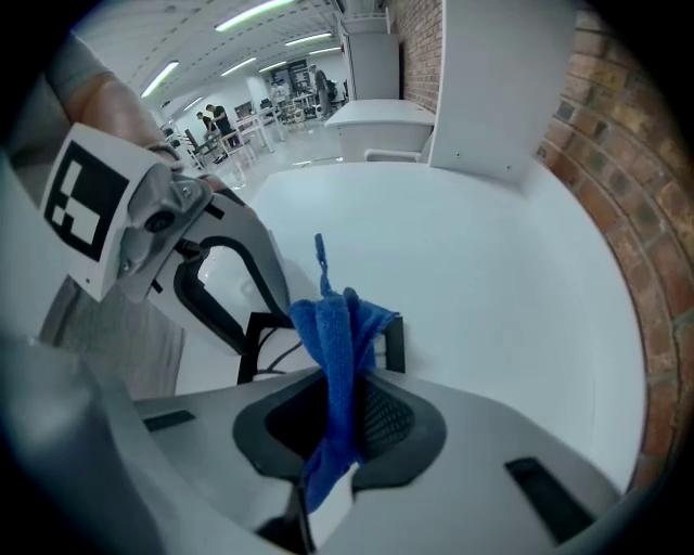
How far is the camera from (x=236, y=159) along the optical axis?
6.972 ft

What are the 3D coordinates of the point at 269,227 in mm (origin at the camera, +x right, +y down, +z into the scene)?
(-118, -85, 229)

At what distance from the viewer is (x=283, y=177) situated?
0.303 m

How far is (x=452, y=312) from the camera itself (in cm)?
14.9

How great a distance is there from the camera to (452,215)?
0.210m

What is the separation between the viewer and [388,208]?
8.82 inches

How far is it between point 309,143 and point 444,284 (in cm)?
288.1

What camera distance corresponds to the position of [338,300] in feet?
0.322

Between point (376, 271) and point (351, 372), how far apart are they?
0.377ft

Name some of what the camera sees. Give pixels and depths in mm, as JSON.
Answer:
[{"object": "blue cloth", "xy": [338, 324], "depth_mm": 92}]

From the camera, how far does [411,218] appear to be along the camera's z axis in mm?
212

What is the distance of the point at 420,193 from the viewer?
0.238 m

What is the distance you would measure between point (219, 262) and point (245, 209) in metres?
0.152

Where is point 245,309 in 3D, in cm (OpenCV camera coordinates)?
(-11.5, 3.1, 16.8)

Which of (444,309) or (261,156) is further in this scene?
(261,156)

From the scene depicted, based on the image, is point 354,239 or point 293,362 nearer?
point 293,362

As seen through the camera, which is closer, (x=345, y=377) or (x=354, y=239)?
(x=345, y=377)

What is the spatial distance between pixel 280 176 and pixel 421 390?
0.416 m
